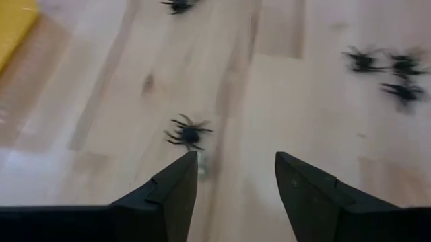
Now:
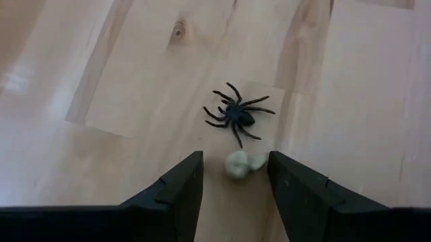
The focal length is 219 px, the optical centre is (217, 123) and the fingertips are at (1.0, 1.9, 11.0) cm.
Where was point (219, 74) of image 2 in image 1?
[176, 108]
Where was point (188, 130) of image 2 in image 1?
[155, 148]
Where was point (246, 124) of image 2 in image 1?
[195, 140]
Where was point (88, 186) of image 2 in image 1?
[83, 197]
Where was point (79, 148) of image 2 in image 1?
[78, 168]
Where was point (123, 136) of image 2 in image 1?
[110, 156]
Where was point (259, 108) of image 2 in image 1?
[204, 129]
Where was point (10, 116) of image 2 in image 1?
[26, 151]
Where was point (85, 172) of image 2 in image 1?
[82, 185]
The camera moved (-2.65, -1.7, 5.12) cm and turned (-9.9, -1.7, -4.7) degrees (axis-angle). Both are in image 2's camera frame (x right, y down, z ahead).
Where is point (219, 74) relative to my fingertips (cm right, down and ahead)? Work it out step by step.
Same point in image 1: (176, 108)
Lens distortion: small
Corrected for the turn = (176, 108) rotated by (9.9, 1.7, 4.7) degrees = (185, 66)
Disparity in x = 185 - 219 = -34 px
Pixels from centre = 185 - 217 = -32 px
Depth = (focal length × move right - pixels from centre × move ahead) / disparity = (219 × (-2.65) - (-32) × 5.12) / (-34) = (-580.35 - (-163.84)) / (-34) = -416.51 / (-34) = 12.3 cm
Right of the camera = (x - centre x) × depth / focal length = (219 - 217) × 12.3 / 219 = 0.1 cm
Down from the camera = (y - centre y) × depth / focal length = (74 - 123) × 12.3 / 219 = -2.8 cm
From the fingertips = (right, down, depth) - fingertips = (0.1, -2.8, 12.3) - (1.0, 1.9, 11.0) = (-0.9, -4.7, 1.3) cm
Between the fingers? no
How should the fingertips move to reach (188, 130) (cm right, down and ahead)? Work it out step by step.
Same point in image 1: (155, 148)
Lens distortion: small
Corrected for the turn = (155, 148) rotated by (9.9, 1.7, 4.7) degrees = (162, 105)
Disparity in x = 162 - 188 = -26 px
Pixels from centre = 162 - 217 = -55 px
Depth = (focal length × move right - pixels from centre × move ahead) / disparity = (219 × (-2.65) - (-55) × 5.12) / (-26) = (-580.35 - (-281.6)) / (-26) = -298.75 / (-26) = 11.5 cm
Right of the camera = (x - centre x) × depth / focal length = (188 - 217) × 11.5 / 219 = -1.5 cm
Down from the camera = (y - centre y) × depth / focal length = (130 - 123) × 11.5 / 219 = 0.4 cm
From the fingertips = (right, down, depth) - fingertips = (-1.5, 0.4, 11.5) - (1.0, 1.9, 11.0) = (-2.5, -1.5, 0.5) cm
Between the fingers? maybe
